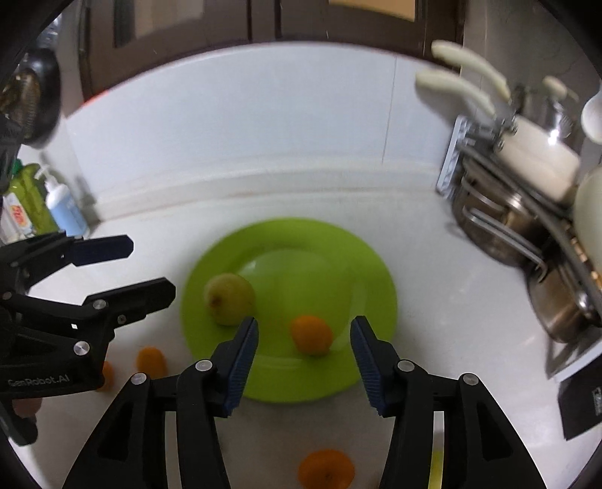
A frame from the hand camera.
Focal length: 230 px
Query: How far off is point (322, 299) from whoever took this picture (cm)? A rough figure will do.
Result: 23
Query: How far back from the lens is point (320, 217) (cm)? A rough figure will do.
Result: 33
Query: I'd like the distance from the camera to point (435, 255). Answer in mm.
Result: 283
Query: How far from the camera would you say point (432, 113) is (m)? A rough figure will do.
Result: 0.29
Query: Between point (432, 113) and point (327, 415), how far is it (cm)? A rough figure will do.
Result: 45
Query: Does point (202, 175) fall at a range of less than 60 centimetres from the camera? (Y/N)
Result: Y
